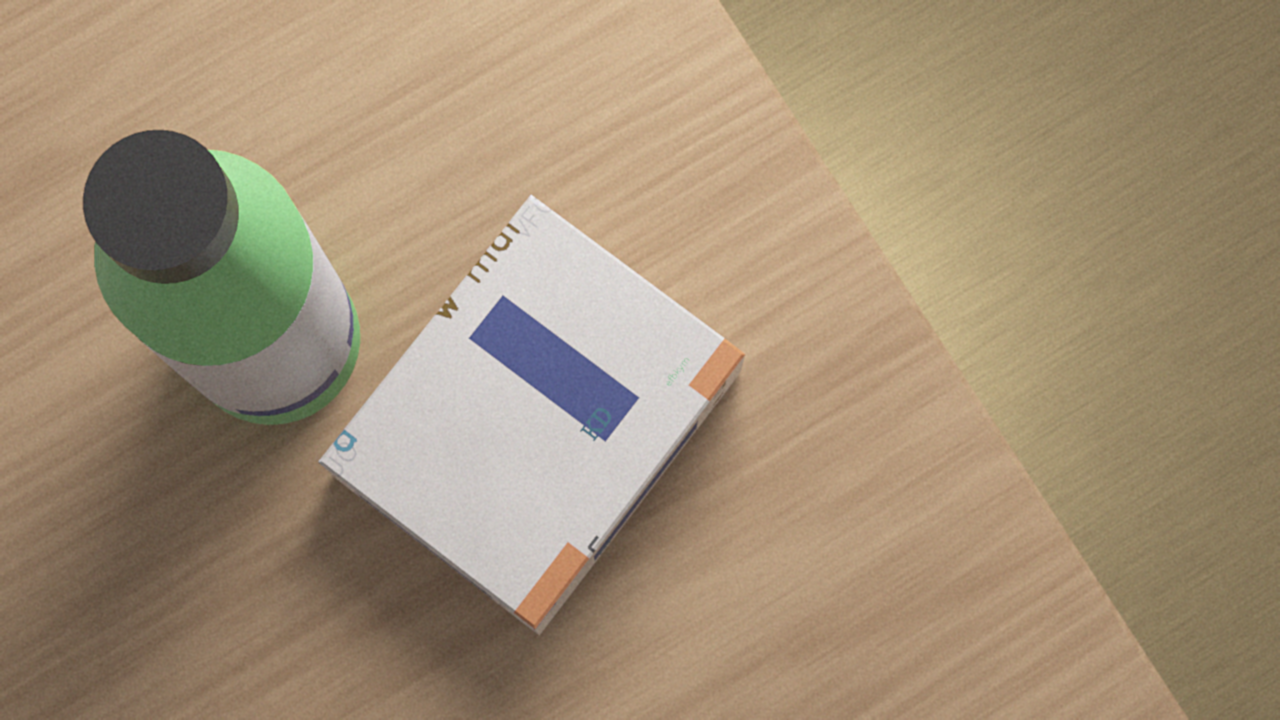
Find the distance between pixel [1206, 334] and the bottle located at [219, 276]. Use millimeters. Answer: 1039 mm
Find the distance between the box located at [534, 413] and pixel [570, 435]. Use millimeters. Answer: 11 mm
Find the distance between pixel [499, 283] and pixel [1002, 84]. Use millimeters. Answer: 920 mm
Find the distance between pixel [1203, 72] and pixel [201, 317]. Use millimeters. Answer: 1082 mm
Depth estimate for the bottle located at [219, 276], please. Use millimeters. Answer: 459 mm
How far back is pixel [499, 283] relative to pixel [201, 317], as seen by the camera (millimeters)? Answer: 93 mm
Of the box located at [534, 413] and pixel [1206, 334], is the latter farther from the camera? Return a boolean. Answer: true
